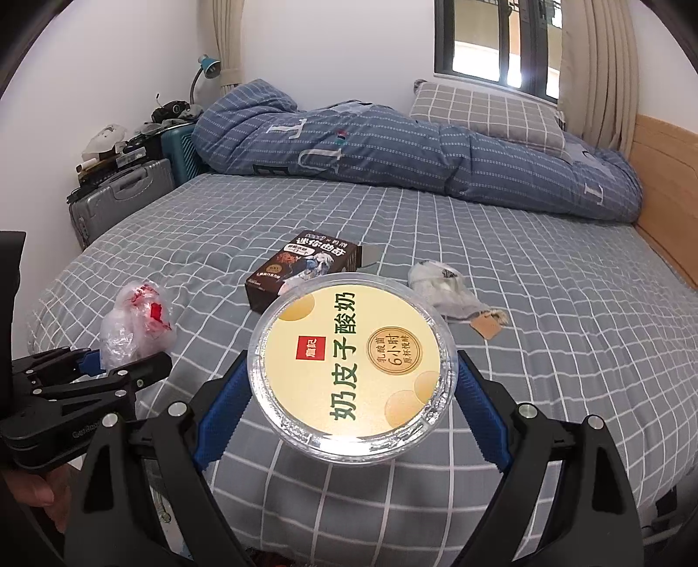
Which sits in front relative to the camera, the yellow yogurt cup located at (351,367) or the spot at pixel (282,503)?
A. the spot at pixel (282,503) B. the yellow yogurt cup located at (351,367)
B
I'd like to know which is nearer the camera: the spot at pixel (397,198) or the spot at pixel (341,459).
A. the spot at pixel (397,198) B. the spot at pixel (341,459)
B
Which is farther away in this picture, the spot at pixel (254,483) or the spot at pixel (184,183)?
A. the spot at pixel (254,483) B. the spot at pixel (184,183)
B
Which is closer: the spot at pixel (382,176), the spot at pixel (182,174)?
A. the spot at pixel (182,174) B. the spot at pixel (382,176)
B
The spot at pixel (182,174) is how far from the yellow yogurt cup located at (351,367)?
A. 120.1 centimeters B. 66.4 centimeters
A
Estimate how far the spot at pixel (382,176) lies from the spot at pixel (254,483) in the physical scene.
A. 40.7 centimeters B. 80.1 centimeters
B
